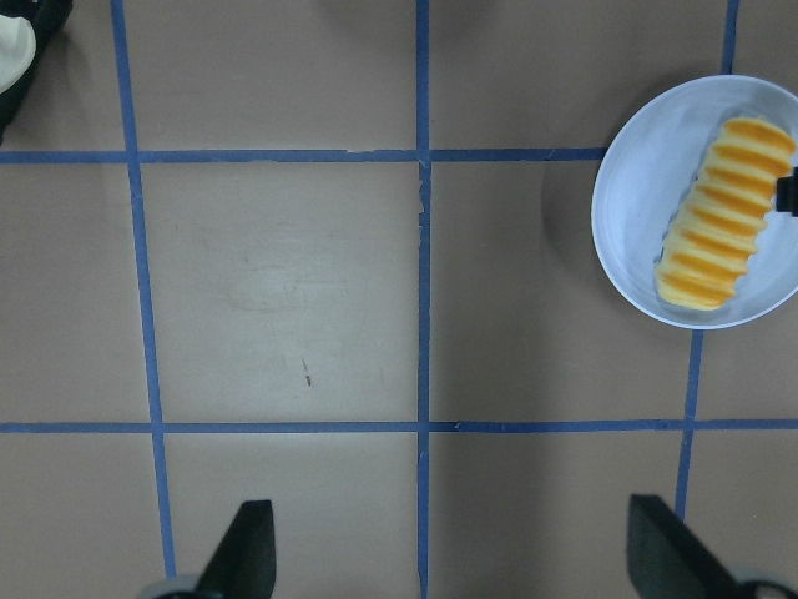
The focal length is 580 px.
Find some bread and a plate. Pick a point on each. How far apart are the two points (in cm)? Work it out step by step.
Bread: at (722, 214), depth ≈ 44.2 cm
Plate: at (624, 200), depth ≈ 47.8 cm
Gap in the image plane ≈ 6.4 cm
Depth gap = 47.8 − 44.2 = 3.6 cm
Distance = √(gap in the image plane² + depth gap²) = √(6.4² + 3.6²) = 7.3 cm
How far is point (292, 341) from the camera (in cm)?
50.8
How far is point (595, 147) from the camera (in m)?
0.474
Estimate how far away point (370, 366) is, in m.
0.513
